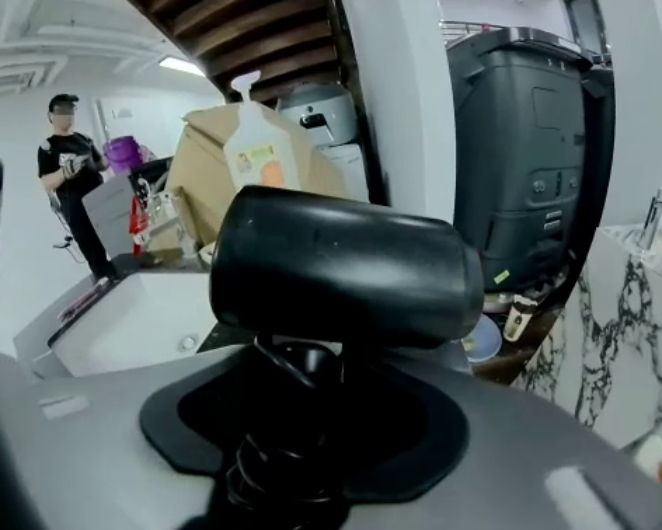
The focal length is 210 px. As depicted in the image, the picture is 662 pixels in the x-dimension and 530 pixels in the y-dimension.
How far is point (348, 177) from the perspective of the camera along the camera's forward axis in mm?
932

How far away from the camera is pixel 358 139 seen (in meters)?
1.246

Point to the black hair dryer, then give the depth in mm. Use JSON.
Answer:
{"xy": [342, 267], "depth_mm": 75}

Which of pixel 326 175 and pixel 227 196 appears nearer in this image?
pixel 227 196

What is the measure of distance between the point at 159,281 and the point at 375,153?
1.845m

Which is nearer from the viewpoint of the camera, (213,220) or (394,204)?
(213,220)

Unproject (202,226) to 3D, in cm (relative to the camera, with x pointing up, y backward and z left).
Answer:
(9.3, -46.1, 31.6)

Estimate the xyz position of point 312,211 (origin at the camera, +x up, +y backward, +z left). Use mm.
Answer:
(21, -79, 7)

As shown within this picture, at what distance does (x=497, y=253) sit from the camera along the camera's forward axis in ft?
2.252

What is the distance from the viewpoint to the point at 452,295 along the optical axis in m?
0.079

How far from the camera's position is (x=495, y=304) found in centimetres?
76.9

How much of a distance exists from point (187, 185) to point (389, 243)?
1.624 ft

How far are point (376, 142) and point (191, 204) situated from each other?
154.1 cm

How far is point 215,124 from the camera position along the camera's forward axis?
0.303 meters

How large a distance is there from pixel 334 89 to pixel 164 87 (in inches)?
119.79

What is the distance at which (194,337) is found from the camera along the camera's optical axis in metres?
0.442

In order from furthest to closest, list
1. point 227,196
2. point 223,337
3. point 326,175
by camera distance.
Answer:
1. point 326,175
2. point 227,196
3. point 223,337

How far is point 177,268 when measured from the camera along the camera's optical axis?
16.72 inches
